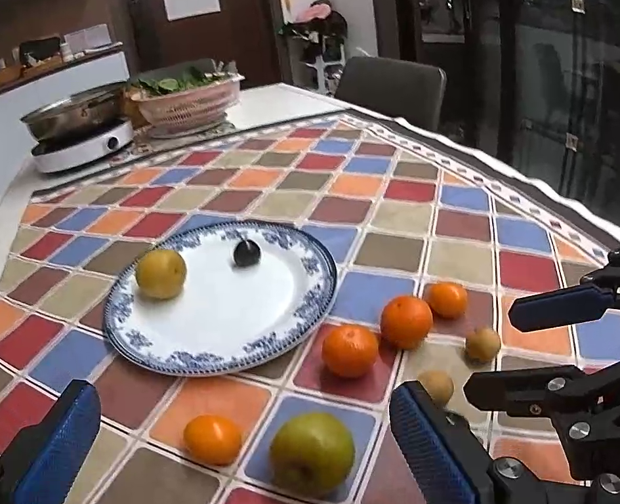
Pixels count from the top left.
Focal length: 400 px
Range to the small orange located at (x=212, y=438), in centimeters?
21 centimeters

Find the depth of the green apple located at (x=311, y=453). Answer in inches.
7 inches

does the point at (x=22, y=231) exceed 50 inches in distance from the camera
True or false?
false

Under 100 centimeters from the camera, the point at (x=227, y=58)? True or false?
false

